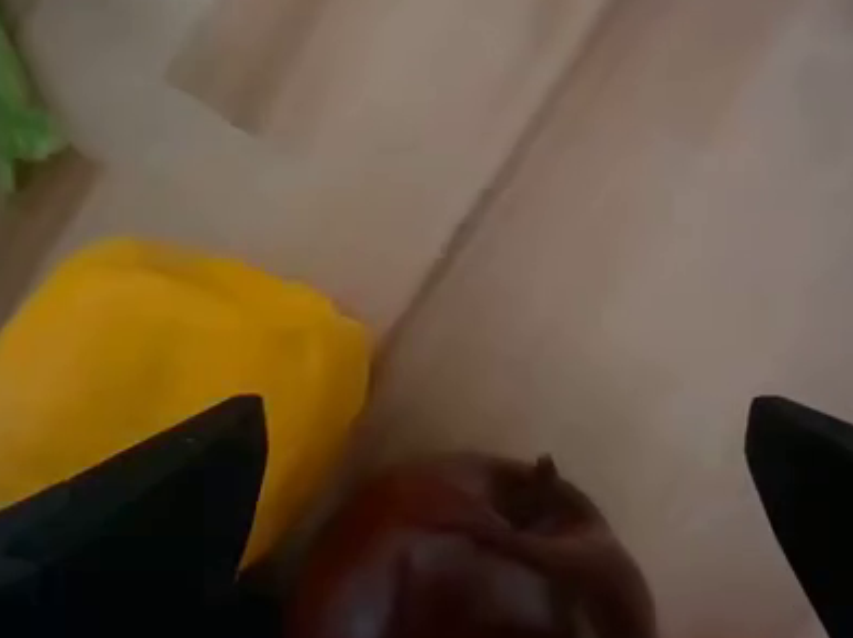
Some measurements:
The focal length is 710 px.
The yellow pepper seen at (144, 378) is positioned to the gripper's left.
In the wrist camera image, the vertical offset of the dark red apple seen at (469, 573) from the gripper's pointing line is 3 centimetres down.
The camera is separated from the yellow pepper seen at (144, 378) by 12 centimetres.
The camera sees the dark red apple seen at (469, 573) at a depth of 12 centimetres.
